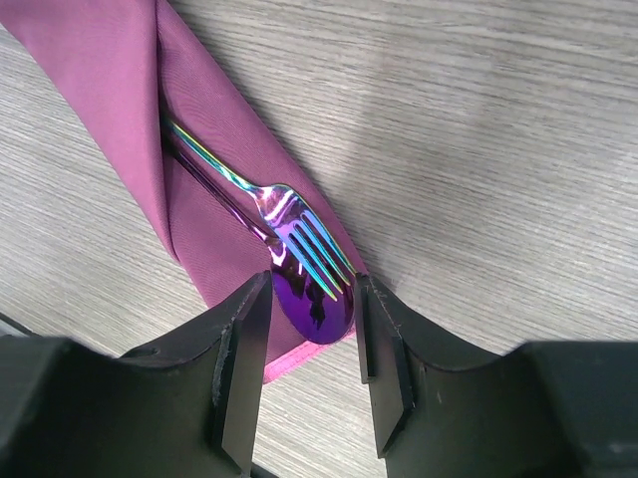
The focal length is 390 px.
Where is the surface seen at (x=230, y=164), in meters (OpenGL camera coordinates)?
(-0.042, 0.035, -0.183)

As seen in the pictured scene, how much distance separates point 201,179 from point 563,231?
16.0cm

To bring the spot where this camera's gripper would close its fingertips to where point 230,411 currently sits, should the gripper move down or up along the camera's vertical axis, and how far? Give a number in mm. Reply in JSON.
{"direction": "down", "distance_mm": 20}

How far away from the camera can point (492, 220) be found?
0.524 feet

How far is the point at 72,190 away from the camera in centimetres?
25.2

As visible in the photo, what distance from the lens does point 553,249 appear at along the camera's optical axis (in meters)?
0.154

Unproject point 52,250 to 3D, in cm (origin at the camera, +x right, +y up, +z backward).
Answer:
(-19.5, -0.9, -28.1)

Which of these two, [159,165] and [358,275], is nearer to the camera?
[358,275]

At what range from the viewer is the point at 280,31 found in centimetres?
16.8

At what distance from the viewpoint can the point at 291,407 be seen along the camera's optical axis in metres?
0.239

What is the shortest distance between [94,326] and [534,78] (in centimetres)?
31.5

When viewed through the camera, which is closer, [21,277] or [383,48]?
[383,48]

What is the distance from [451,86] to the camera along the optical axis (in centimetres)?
15.0

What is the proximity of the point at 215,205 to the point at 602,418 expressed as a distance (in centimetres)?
18.4

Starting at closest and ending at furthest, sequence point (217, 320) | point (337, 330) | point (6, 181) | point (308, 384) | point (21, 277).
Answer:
1. point (217, 320)
2. point (337, 330)
3. point (308, 384)
4. point (6, 181)
5. point (21, 277)

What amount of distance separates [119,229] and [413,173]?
0.187 m

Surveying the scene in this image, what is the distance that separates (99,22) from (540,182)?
19.9 cm

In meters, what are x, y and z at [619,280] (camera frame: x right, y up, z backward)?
(0.115, -0.016, -0.149)

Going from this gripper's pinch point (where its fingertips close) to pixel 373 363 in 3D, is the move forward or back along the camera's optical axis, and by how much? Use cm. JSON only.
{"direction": "back", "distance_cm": 3.5}

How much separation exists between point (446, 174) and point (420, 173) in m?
0.011

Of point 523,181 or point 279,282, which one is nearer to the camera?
point 523,181

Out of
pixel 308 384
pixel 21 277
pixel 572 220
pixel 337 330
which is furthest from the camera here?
pixel 21 277

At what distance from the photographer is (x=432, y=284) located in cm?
17.8

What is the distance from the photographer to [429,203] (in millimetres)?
167

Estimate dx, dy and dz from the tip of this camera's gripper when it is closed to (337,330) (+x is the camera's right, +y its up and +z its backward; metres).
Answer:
(0.010, -0.024, -0.028)

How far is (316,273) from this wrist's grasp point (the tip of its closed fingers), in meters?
0.027

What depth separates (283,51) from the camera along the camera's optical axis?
0.170 m
